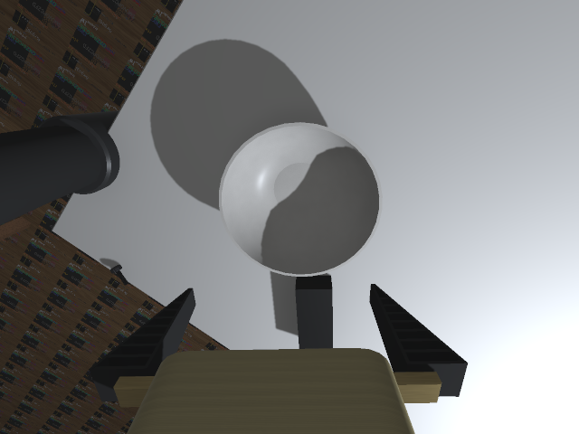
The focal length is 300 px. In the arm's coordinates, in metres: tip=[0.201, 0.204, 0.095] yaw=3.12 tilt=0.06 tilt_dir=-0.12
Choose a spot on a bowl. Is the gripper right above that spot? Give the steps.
Bowl: pixel (300, 199)
Where the gripper would land: (296, 199)
Error right in the image: about 0.006 m
Error up in the image: about 0.000 m
Image right, in the arm's axes = (cos(yaw), sin(yaw)) = (cos(3.12), sin(3.12)) = (-1.000, 0.022)
Image up, in the arm's axes = (-sin(yaw), cos(yaw)) = (-0.022, -1.000)
Move = error right * image right + error up * image up = 0.006 * (-1.000, 0.022) + 0.000 * (-0.022, -1.000) = (-0.006, 0.000) m
Goal = tip + move = (0.201, 0.204) + (-0.006, 0.000) = (0.195, 0.204) m
Length of the move = sqrt((-0.006)^2 + 0.000^2) = 0.006 m
Lined up (within 0.02 m)? 0.006 < 0.02, so yes
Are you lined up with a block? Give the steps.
Block: pixel (314, 311)
Where the gripper would land: (296, 199)
Error right in the image: about 0.021 m
Error up in the image: about -0.143 m
Image right, in the arm's axes = (cos(yaw), sin(yaw)) = (cos(3.12), sin(3.12)) = (-1.000, 0.022)
Image up, in the arm's axes = (-sin(yaw), cos(yaw)) = (-0.022, -1.000)
Move = error right * image right + error up * image up = 0.021 * (-1.000, 0.022) + (-0.143) * (-0.022, -1.000) = (-0.018, 0.143) m
Goal = tip + move = (0.201, 0.204) + (-0.018, 0.143) = (0.183, 0.347) m
Length of the move = sqrt((-0.018)^2 + 0.143^2) = 0.144 m
Lined up (within 0.02 m)? 0.144 >= 0.02, so no
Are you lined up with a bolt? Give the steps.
Bolt: pixel (118, 270)
Where the gripper would land: (296, 199)
Error right in the image: about -0.243 m
Error up in the image: about -0.097 m
Image right, in the arm's axes = (cos(yaw), sin(yaw)) = (cos(3.12), sin(3.12)) = (-1.000, 0.022)
Image up, in the arm's axes = (-sin(yaw), cos(yaw)) = (-0.022, -1.000)
Move = error right * image right + error up * image up = -0.243 * (-1.000, 0.022) + (-0.097) * (-0.022, -1.000) = (0.245, 0.092) m
Goal = tip + move = (0.201, 0.204) + (0.245, 0.092) = (0.446, 0.296) m
Length of the move = sqrt(0.245^2 + 0.092^2) = 0.262 m
Lined up (within 0.02 m)? 0.262 >= 0.02, so no
